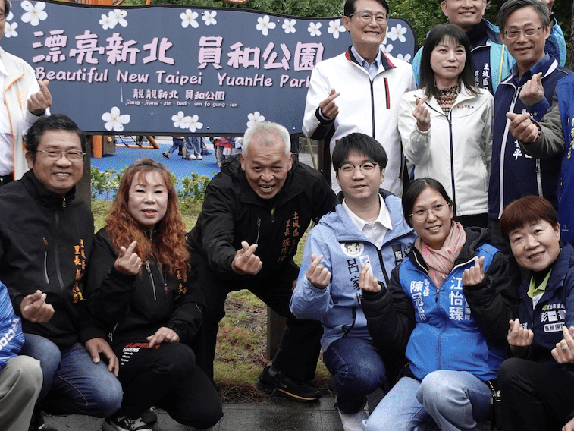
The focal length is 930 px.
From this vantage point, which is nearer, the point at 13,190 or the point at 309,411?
the point at 13,190

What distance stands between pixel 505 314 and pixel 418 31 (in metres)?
33.4

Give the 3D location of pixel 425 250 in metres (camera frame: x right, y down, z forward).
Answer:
(0.68, 0.17, 4.55)

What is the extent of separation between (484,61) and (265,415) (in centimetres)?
243

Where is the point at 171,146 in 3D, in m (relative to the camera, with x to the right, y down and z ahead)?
(-2.45, -1.46, 19.88)

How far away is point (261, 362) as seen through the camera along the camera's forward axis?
630 centimetres

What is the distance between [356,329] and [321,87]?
1501 millimetres

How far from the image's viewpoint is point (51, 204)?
182 inches

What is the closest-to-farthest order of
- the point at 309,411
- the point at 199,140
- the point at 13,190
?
1. the point at 13,190
2. the point at 309,411
3. the point at 199,140

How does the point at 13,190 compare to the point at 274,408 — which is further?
the point at 274,408

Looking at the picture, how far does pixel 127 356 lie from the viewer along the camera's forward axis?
4.67 m

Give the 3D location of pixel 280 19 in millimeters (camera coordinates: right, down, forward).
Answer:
(-37, -1261, 5998)

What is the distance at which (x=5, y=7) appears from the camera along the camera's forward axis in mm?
4840

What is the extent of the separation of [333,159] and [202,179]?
335 inches

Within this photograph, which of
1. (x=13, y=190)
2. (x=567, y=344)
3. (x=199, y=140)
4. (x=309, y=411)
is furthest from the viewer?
(x=199, y=140)

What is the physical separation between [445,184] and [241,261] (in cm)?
121

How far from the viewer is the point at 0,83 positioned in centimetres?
489

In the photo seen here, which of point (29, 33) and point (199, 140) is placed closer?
point (29, 33)

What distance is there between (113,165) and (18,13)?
10.0 metres

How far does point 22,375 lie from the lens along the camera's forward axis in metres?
3.99

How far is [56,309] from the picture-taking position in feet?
15.1

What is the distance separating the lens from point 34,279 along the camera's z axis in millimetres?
4537

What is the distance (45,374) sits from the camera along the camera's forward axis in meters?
4.40
